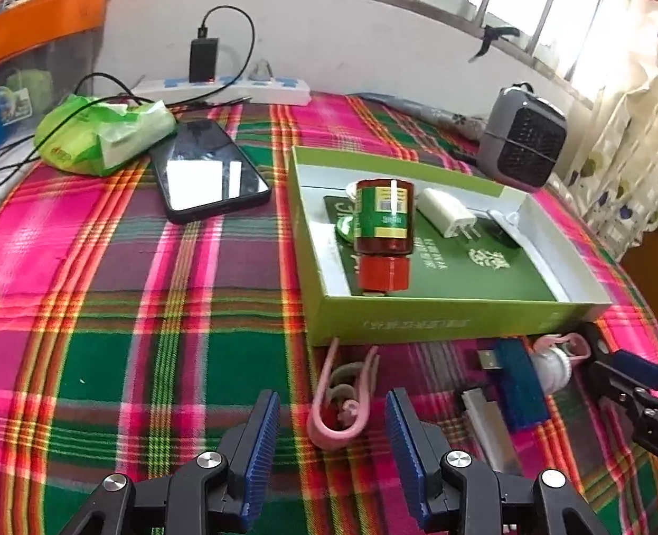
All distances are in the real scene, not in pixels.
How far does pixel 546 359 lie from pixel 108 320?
0.234m

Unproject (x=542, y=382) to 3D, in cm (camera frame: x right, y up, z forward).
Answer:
(12.0, -5.9, 14.4)

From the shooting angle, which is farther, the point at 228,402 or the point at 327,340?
the point at 327,340

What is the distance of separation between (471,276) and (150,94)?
436 mm

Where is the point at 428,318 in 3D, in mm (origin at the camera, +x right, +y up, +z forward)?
(46, -23, 145)

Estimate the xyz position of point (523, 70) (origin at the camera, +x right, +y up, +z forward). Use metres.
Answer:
(0.392, 0.426, 0.496)

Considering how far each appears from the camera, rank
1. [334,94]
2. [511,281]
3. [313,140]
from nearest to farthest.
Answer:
1. [511,281]
2. [313,140]
3. [334,94]

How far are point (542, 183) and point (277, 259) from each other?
38.2 cm

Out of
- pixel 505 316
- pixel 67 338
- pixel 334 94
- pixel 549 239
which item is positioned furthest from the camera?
pixel 334 94

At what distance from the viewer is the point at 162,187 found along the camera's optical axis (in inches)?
8.07

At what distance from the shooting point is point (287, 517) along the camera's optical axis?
93 mm

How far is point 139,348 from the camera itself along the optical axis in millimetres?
129

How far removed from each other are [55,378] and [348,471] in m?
0.141

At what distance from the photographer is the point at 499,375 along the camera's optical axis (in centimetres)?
15.9

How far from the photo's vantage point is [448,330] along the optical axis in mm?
159

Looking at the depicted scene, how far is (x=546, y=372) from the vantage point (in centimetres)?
14.3

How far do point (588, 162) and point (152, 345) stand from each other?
77.4cm

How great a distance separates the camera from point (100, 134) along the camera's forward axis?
0.632ft

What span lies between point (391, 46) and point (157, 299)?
1.827ft

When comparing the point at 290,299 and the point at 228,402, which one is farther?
the point at 290,299

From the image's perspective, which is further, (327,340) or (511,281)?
(511,281)

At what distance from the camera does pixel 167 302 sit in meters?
0.151

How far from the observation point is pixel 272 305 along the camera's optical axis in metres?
0.162
